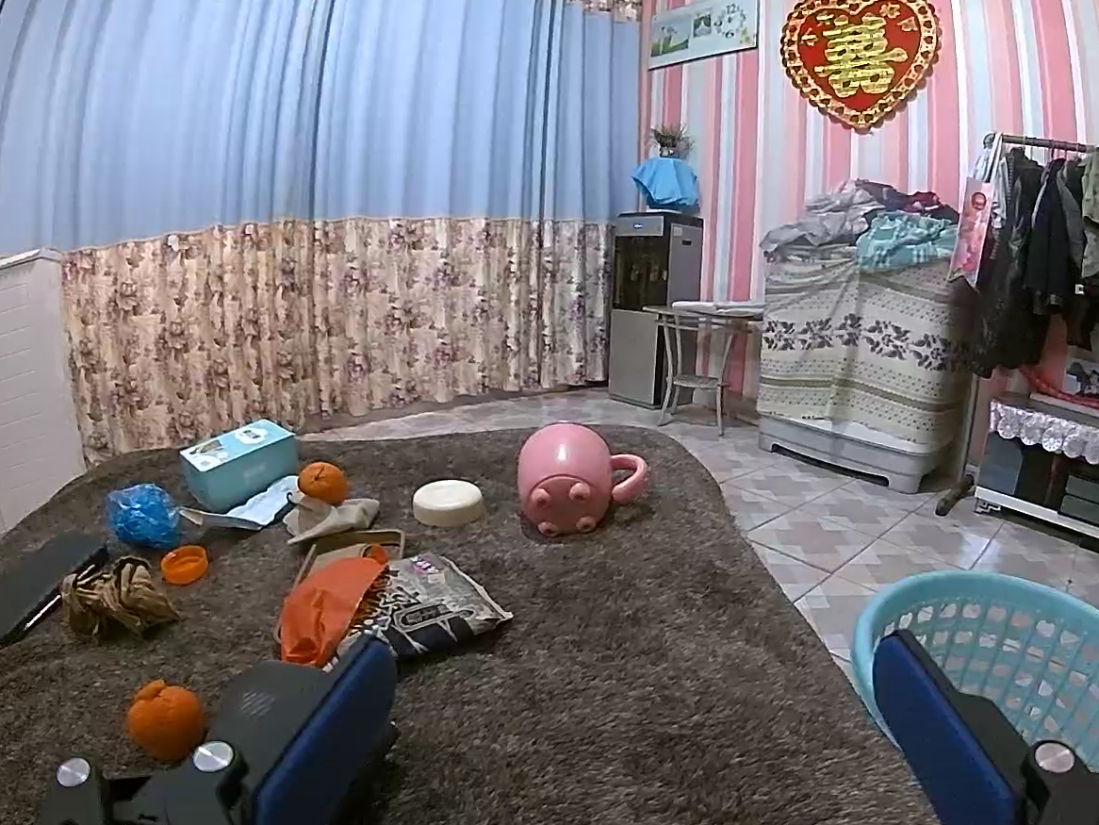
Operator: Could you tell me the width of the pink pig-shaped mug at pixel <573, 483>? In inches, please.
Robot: 3.5 in.
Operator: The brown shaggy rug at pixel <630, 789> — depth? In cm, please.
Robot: 22.2 cm.
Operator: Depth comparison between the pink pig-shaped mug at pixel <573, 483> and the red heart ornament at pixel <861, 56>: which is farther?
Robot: The red heart ornament.
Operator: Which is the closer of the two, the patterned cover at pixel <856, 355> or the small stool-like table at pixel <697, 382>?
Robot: The patterned cover.
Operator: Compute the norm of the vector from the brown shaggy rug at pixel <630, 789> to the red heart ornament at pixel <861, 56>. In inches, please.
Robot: 115.5 in.
